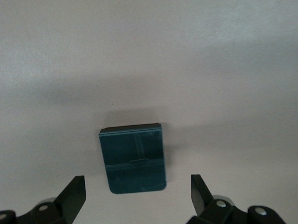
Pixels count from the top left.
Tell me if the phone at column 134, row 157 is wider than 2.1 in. Yep.
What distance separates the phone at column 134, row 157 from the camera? 8.2 in.
